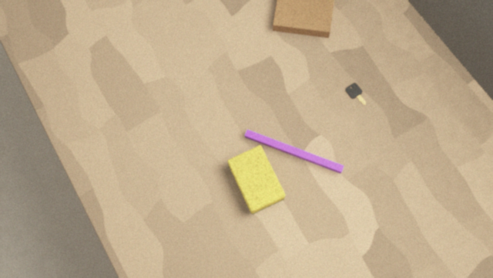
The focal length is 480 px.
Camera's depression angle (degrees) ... 72°
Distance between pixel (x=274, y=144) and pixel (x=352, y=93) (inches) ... 7 inches
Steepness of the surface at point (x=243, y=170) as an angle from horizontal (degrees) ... 0°
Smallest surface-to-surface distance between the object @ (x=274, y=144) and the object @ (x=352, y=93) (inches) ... 5 inches
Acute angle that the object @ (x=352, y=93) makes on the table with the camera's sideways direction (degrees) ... 57°
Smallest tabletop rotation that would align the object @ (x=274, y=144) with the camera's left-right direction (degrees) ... 22°
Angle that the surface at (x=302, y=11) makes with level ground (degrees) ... 0°
